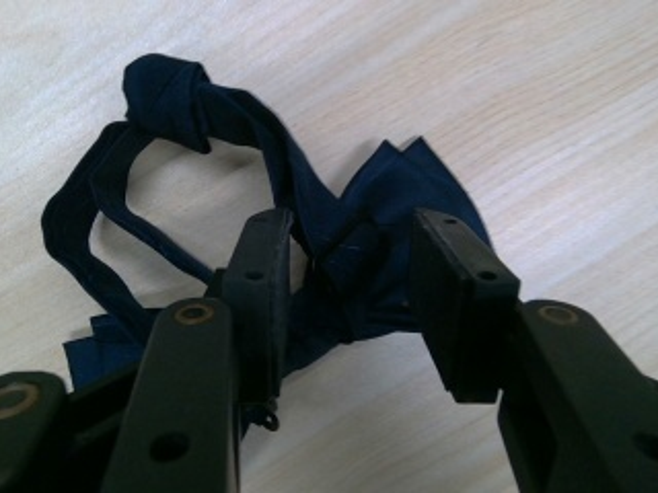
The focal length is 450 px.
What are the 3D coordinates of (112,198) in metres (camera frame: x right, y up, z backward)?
(-0.051, 0.011, -0.103)

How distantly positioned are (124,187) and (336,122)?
5.9cm

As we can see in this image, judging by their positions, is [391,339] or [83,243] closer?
[83,243]

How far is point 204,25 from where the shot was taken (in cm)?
11.8

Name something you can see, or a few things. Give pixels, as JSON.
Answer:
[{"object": "dark navy bow tie", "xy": [196, 134]}]

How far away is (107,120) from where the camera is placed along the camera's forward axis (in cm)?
11.7

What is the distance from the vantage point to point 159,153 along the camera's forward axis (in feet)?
0.391

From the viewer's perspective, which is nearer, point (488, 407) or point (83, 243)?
point (83, 243)

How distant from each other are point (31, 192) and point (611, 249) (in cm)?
16.6

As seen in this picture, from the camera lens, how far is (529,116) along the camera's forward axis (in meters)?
0.131

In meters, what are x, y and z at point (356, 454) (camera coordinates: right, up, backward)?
(0.008, -0.061, -0.131)

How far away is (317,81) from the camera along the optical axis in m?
0.123

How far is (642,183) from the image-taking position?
137 millimetres

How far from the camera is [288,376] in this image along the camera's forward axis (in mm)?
126

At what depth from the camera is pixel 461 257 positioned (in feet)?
0.267

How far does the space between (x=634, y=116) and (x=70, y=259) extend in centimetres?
16.2

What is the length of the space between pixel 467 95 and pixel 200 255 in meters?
0.088

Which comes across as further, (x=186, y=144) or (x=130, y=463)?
(x=186, y=144)
